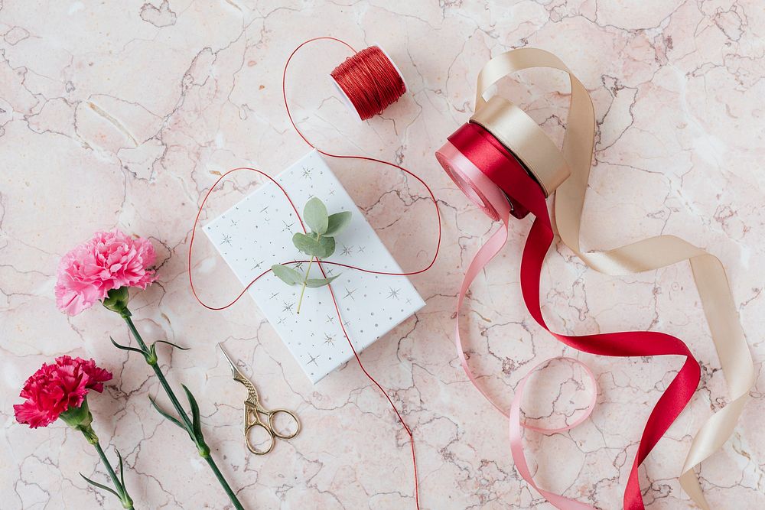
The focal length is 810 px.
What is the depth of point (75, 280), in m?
0.57
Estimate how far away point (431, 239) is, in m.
0.63
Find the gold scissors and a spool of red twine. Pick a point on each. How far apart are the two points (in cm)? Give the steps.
Gold scissors: pixel (258, 410), depth: about 62.5 cm
Spool of red twine: pixel (369, 82), depth: about 59.3 cm
Gap across the image: about 26.0 cm
Depth gap = 62.5 - 59.3 = 3.2 cm
Straight-line distance = sqrt(gap across the image^2 + depth gap^2) = sqrt(26.0^2 + 3.2^2) = 26.2 cm
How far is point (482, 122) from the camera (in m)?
0.58
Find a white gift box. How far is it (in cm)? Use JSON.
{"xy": [353, 288], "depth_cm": 59.3}
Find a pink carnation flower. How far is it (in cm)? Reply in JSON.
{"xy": [102, 269], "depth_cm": 57.5}
